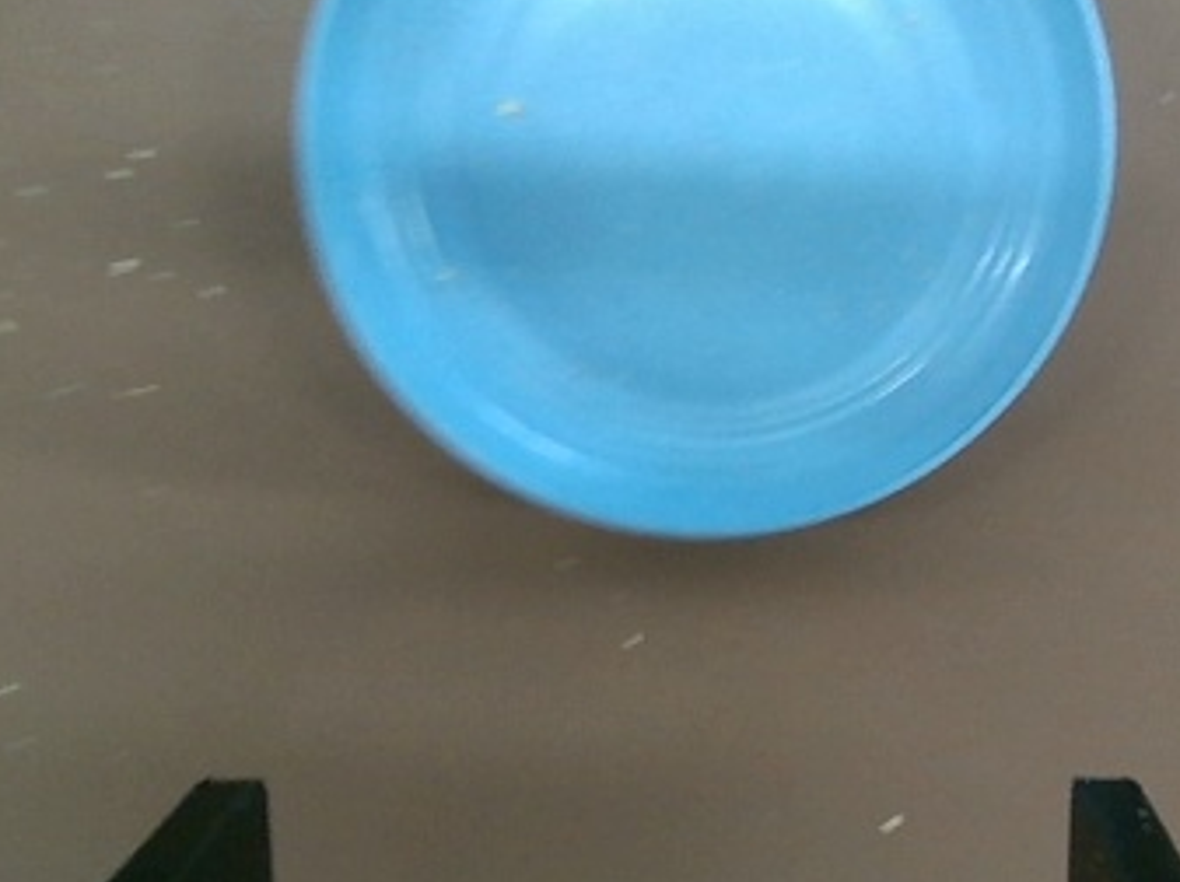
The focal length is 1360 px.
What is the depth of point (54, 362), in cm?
35.5
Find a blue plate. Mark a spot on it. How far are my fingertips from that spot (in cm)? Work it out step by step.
Where the fingertips would meet: pixel (676, 808), depth ~ 16.4 cm
Blue plate: pixel (705, 89), depth ~ 34.7 cm
Ahead = object depth - fingertip depth = 34.7 - 16.4 = 18.3 cm
Right of the fingertips ~ -0.4 cm
Down from the fingertips ~ -11.5 cm
Straight-line distance = sqrt(ahead**2 + right**2 + down**2) = sqrt(18.3**2 + (-0.4)**2 + (-11.5)**2) = 21.6 cm
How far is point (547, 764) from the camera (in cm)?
39.6
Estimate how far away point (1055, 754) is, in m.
0.410
